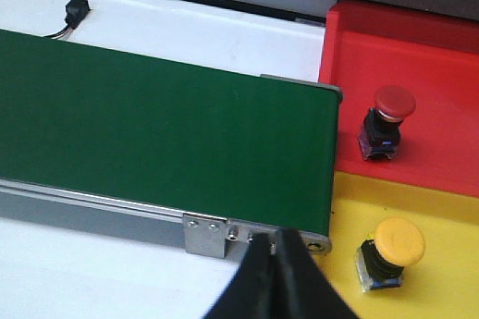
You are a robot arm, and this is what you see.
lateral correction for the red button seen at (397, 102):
Right 10.6 cm
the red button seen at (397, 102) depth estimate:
40.9 cm
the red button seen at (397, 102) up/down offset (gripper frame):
Down 3.9 cm
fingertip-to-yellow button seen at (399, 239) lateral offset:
Right 8.8 cm
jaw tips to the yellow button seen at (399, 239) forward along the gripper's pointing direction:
19.2 cm
